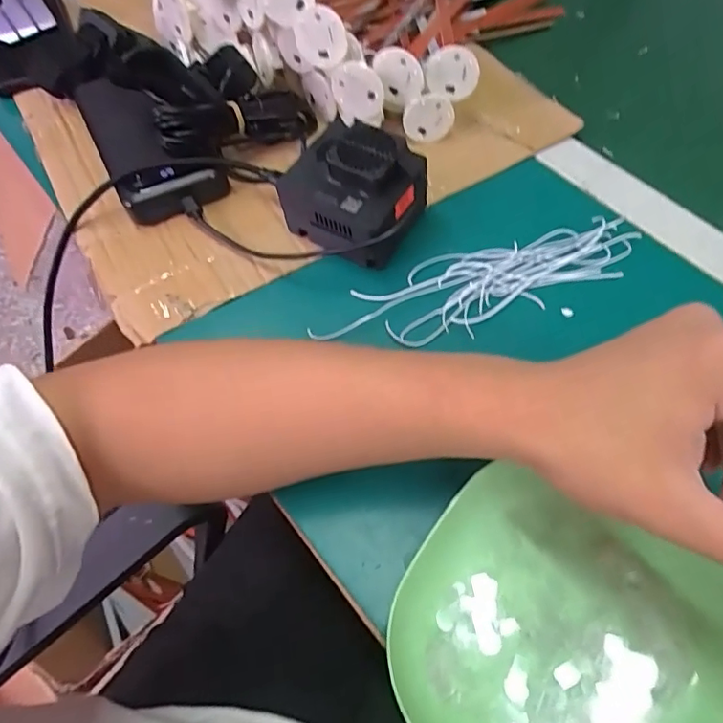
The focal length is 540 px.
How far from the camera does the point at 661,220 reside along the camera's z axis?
0.388 metres

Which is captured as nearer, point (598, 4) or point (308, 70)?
point (308, 70)

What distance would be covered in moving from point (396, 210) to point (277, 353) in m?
0.134

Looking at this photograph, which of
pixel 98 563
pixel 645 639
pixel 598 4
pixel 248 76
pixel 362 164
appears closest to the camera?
pixel 645 639

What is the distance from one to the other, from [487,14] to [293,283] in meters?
0.353

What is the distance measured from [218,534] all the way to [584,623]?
33.7 cm

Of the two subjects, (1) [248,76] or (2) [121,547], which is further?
(2) [121,547]

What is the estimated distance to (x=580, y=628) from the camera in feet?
0.812

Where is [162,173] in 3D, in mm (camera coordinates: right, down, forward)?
(-138, -132, 387)

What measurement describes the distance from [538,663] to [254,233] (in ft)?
1.008

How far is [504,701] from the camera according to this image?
9.39 inches

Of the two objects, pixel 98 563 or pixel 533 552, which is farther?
pixel 98 563

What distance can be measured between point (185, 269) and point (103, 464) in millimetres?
159

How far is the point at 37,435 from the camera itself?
0.801 ft

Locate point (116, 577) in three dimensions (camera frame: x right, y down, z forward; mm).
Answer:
(-188, 167, 444)

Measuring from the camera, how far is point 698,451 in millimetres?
177

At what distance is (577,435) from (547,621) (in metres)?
0.111

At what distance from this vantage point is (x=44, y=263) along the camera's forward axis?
4.571ft

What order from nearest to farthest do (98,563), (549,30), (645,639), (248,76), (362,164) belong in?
(645,639) → (362,164) → (248,76) → (98,563) → (549,30)

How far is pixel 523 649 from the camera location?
9.75 inches

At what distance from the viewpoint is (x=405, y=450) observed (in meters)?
0.238

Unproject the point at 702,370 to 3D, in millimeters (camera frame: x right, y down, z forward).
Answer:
(118, 3, 176)

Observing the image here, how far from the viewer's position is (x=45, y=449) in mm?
247
